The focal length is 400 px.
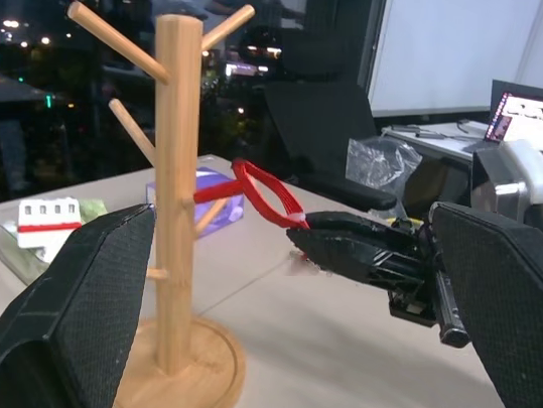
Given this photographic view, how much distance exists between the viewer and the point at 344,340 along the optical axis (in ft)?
1.350

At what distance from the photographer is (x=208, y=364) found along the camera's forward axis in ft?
1.141

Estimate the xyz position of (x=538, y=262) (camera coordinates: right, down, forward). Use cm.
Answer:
(4.6, 1.0, 7.0)

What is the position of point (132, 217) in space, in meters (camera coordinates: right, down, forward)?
(-0.031, 0.003, 0.088)

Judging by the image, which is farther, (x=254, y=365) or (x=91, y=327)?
(x=254, y=365)

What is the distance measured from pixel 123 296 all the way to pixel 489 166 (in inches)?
7.38

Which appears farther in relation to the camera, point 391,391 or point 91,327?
point 391,391

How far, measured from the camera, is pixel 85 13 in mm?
190

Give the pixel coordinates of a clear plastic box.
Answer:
(12, 241)

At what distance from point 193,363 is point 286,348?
94 millimetres

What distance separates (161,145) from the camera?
263mm

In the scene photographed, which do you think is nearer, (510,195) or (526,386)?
(526,386)

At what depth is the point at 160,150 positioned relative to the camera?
26.5cm

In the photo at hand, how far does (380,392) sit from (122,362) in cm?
32.9

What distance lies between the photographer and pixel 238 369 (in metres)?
0.348

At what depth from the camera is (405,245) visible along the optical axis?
0.734 ft

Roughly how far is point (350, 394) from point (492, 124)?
160.3 cm

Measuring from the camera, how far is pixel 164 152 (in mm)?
263
